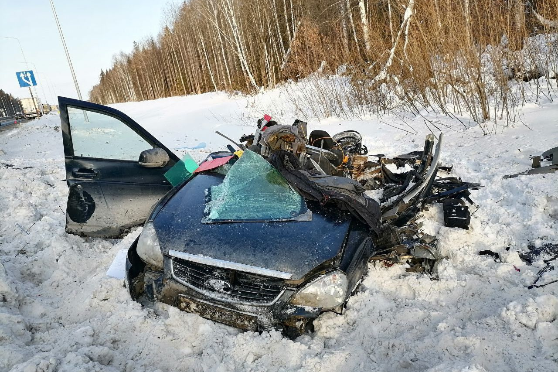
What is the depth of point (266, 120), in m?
4.07
